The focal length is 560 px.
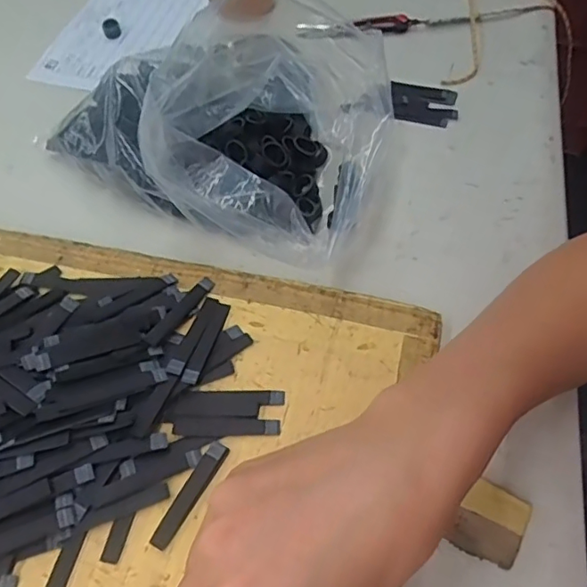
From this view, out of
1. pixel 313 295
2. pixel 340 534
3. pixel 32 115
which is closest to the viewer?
pixel 340 534

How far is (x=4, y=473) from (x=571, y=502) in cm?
30.6

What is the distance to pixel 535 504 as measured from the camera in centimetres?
29.8

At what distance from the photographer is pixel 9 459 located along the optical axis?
30.1 cm

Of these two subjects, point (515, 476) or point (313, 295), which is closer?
point (515, 476)

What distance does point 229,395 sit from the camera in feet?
1.081

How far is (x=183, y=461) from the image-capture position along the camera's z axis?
1.016 feet

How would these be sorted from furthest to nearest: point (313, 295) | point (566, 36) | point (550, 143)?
point (566, 36), point (550, 143), point (313, 295)

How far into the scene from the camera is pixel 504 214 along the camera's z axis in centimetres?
41.9

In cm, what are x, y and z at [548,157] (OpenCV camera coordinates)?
(20.4, -10.9, 44.4)

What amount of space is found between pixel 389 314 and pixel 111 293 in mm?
181

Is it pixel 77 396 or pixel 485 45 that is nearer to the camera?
pixel 77 396

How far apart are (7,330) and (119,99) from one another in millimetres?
178

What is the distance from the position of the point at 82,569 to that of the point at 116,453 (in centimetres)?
5.8

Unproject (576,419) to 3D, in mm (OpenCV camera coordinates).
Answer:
(158, 70, 304)

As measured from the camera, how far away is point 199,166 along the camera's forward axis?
372 millimetres

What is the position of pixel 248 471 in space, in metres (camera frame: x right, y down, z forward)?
(-0.018, 0.072, 0.225)

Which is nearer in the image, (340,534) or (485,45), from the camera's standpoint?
(340,534)

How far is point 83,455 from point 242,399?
9.1 cm

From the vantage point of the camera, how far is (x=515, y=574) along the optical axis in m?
0.282

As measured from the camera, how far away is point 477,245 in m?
0.401

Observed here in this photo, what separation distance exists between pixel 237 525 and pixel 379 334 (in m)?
0.175

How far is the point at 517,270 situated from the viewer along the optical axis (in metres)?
0.388
